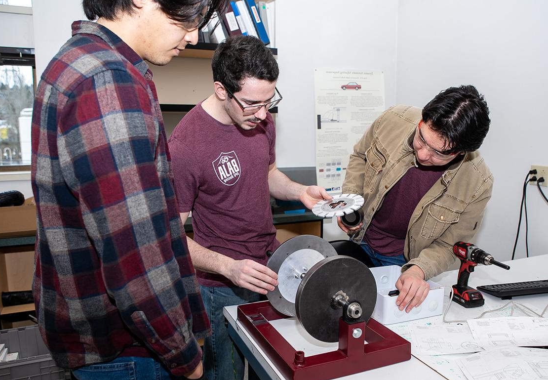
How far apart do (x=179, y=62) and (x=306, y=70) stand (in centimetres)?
97

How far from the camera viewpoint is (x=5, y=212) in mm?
2020

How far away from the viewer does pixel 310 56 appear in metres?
3.02

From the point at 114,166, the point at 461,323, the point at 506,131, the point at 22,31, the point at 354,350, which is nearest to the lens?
the point at 114,166

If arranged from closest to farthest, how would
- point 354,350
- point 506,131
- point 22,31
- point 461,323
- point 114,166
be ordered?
point 114,166 → point 354,350 → point 461,323 → point 506,131 → point 22,31

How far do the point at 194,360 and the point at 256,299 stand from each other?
812 mm

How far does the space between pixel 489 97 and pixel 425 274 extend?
4.96 feet

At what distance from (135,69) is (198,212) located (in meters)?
0.85

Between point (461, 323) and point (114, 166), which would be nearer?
point (114, 166)

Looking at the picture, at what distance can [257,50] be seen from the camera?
1.36 meters

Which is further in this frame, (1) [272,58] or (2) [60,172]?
(1) [272,58]

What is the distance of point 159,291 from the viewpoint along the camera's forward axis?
75 centimetres

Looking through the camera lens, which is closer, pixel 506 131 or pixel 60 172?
pixel 60 172

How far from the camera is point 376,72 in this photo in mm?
3256

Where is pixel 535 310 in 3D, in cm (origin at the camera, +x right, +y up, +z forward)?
(92, -42, 140)

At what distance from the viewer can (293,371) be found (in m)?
0.97

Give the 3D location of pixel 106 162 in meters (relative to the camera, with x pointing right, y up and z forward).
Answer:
(-0.29, 0.05, 0.66)

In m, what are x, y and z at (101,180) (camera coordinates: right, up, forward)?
(-0.29, 0.02, 0.67)

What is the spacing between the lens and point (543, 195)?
2110mm

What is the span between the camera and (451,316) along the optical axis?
1358mm

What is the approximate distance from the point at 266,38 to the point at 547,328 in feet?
7.00

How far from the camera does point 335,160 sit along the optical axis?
10.4ft

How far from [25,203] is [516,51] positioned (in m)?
2.97
